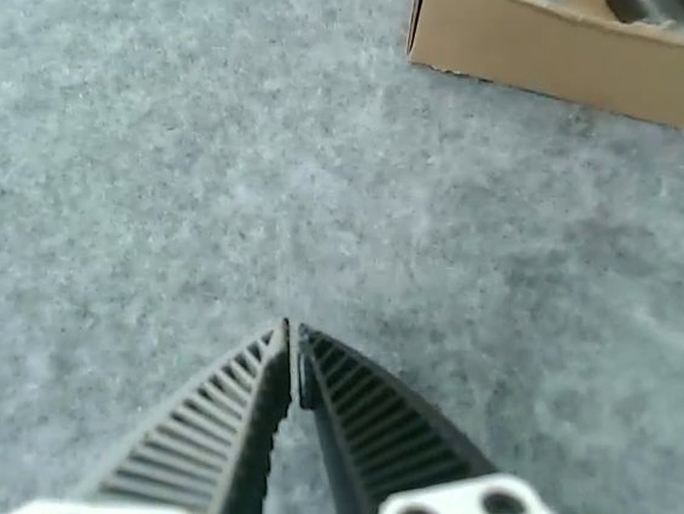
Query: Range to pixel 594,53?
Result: 17.6 cm
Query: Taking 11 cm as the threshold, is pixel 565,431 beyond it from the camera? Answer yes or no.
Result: yes
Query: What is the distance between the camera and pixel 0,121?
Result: 19.4 cm
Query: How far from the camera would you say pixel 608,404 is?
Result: 15.3 cm
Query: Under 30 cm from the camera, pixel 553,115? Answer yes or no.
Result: yes
